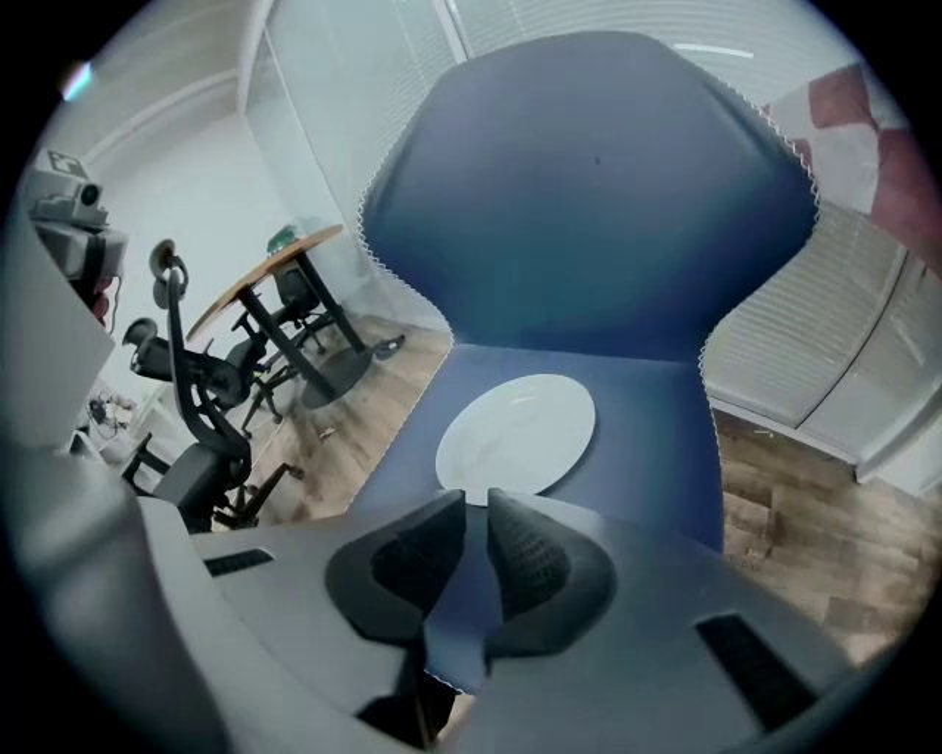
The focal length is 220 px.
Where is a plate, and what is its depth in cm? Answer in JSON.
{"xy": [515, 432], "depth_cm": 24.1}
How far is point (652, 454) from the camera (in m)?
0.191
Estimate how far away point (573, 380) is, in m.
0.256
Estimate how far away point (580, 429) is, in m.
0.218
